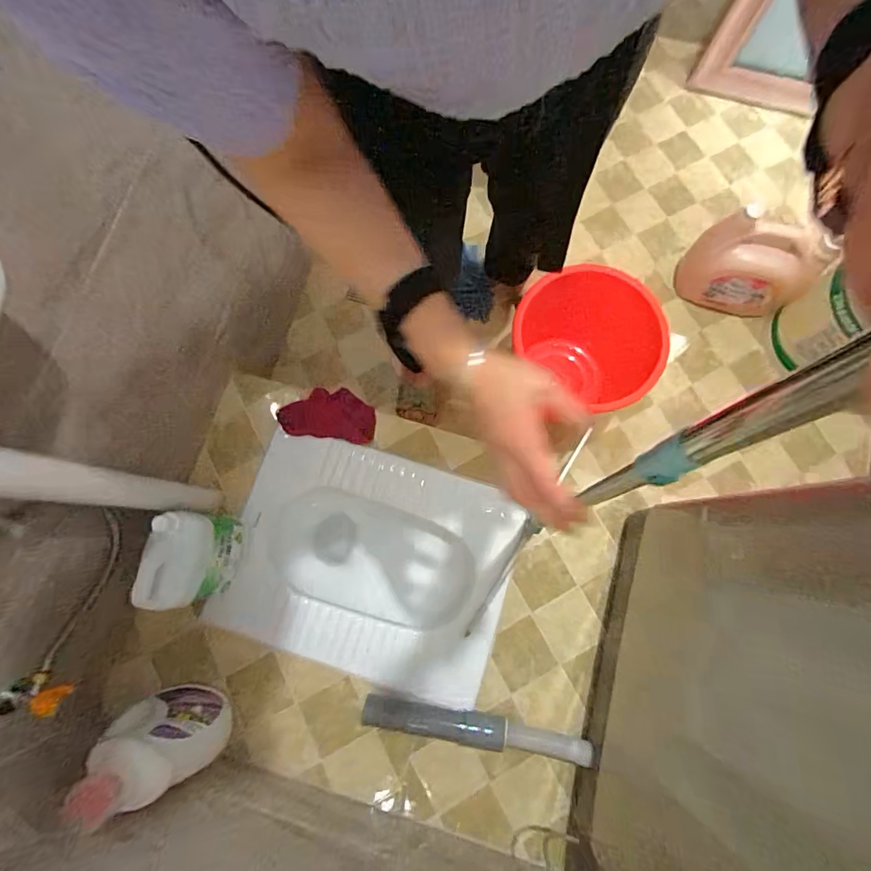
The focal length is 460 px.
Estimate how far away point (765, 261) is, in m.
0.988
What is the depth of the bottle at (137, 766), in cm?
69.4
